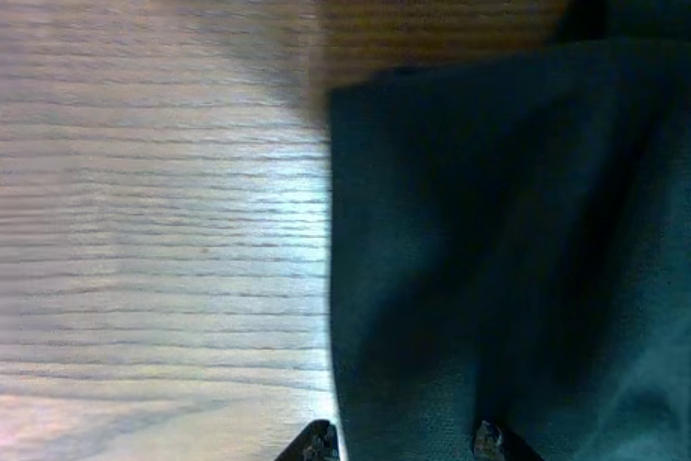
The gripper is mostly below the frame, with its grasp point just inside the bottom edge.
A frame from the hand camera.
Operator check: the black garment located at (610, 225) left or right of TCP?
Right!
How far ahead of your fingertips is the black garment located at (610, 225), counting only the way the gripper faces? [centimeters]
Around 3.5 cm forward.
